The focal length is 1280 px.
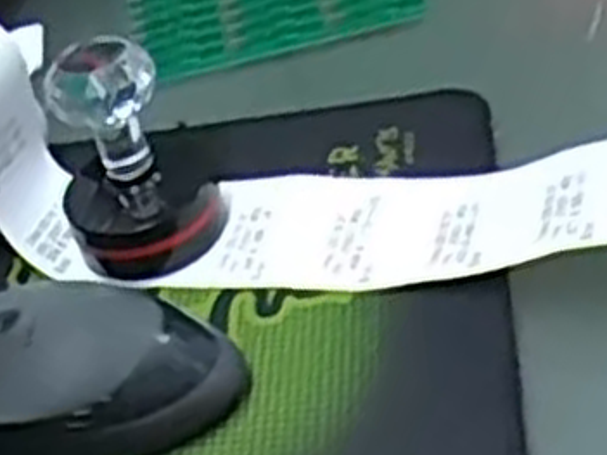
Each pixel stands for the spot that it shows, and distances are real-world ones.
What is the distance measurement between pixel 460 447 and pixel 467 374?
0.085ft

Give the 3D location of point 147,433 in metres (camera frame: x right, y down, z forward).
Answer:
(-0.044, 0.059, 0.367)

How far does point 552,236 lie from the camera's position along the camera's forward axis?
0.389 m

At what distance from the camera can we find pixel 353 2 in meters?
0.554

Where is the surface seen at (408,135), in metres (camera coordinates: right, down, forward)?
(0.039, -0.034, 0.468)

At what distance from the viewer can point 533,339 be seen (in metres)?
0.375

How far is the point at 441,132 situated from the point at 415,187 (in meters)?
0.033

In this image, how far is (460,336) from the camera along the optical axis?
1.251 ft

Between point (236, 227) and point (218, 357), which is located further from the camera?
point (236, 227)

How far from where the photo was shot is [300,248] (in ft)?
1.412

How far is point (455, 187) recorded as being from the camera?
43.3 centimetres

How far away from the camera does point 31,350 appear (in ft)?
1.194

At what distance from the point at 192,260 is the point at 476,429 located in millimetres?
124

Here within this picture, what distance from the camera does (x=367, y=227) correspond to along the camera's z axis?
1.417ft

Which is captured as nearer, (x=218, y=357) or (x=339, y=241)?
(x=218, y=357)

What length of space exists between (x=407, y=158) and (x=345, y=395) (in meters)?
0.114

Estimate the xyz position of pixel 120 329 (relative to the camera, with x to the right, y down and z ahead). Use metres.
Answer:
(-0.054, 0.030, 0.378)

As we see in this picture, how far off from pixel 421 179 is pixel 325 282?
0.185 feet

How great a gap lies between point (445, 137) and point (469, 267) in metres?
0.077

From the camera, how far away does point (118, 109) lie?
0.423m

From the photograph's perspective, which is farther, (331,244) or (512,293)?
(331,244)
